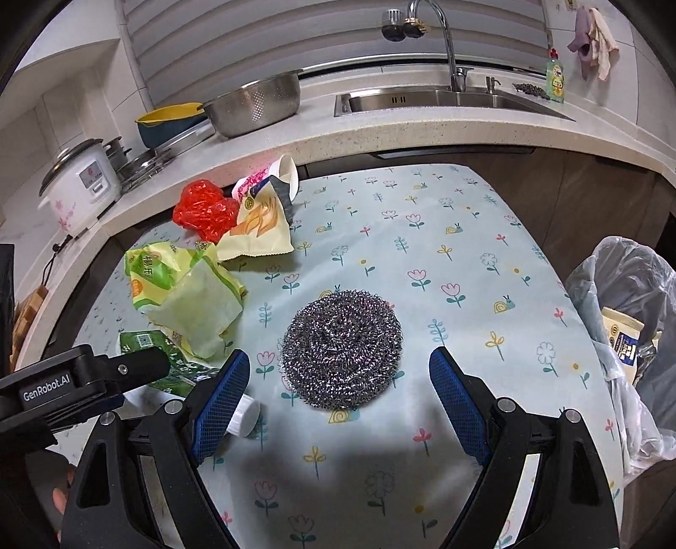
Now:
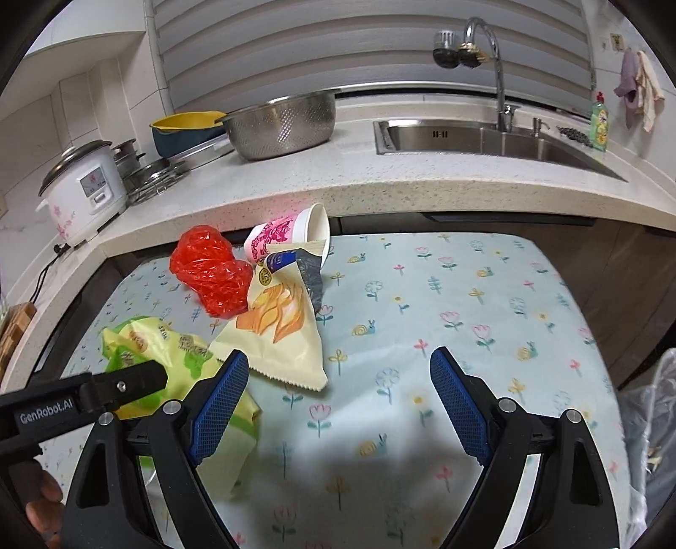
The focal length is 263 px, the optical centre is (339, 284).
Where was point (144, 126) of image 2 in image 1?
[128, 123]
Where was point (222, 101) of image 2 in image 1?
[197, 93]
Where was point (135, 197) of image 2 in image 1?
[128, 186]
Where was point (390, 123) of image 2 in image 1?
[351, 95]
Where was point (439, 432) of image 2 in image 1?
[381, 279]
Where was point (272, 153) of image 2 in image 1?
[248, 128]
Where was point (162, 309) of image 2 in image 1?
hidden
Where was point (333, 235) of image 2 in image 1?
[301, 180]
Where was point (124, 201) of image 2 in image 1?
[118, 190]
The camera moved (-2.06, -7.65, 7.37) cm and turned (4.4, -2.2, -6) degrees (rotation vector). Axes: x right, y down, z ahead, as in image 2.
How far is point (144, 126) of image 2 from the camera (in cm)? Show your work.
In image 1: (128, 123)
Lens distortion: too large to triangulate
Depth ~ 69.0 cm
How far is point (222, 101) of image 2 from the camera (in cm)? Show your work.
In image 1: (197, 93)
Lens distortion: too large to triangulate
Depth ~ 69.1 cm
